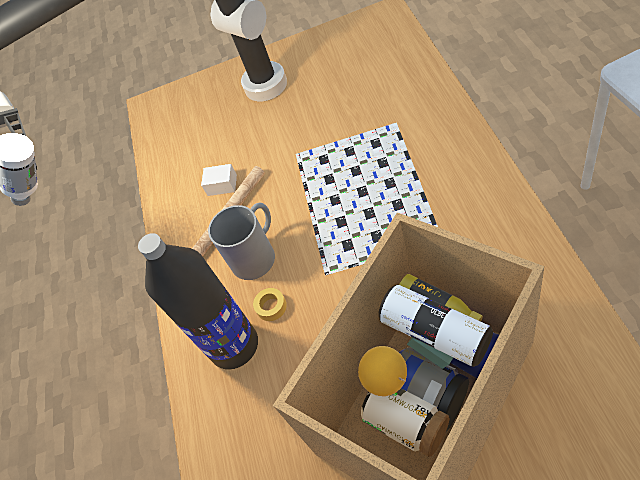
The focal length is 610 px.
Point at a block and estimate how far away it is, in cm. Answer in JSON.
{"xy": [219, 180], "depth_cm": 118.3}
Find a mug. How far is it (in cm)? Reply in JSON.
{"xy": [248, 252], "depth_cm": 101.7}
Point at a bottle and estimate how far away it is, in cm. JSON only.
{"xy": [17, 168], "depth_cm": 90.4}
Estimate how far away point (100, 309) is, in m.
2.060
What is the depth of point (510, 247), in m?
1.001
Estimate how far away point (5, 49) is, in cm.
311.6
